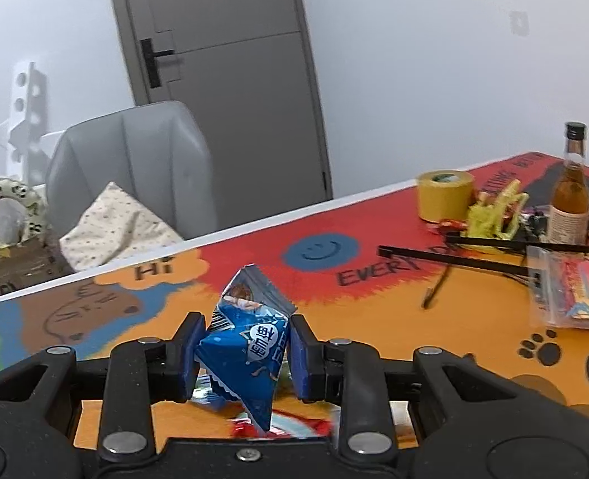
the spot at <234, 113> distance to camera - 6.3 ft
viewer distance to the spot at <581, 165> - 1.2 ft
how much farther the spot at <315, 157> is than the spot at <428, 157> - 3.0 ft
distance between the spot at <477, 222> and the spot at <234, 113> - 5.5 ft
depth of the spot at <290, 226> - 1.9 ft
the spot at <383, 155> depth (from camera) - 5.1 ft
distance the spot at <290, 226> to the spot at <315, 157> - 5.3 ft
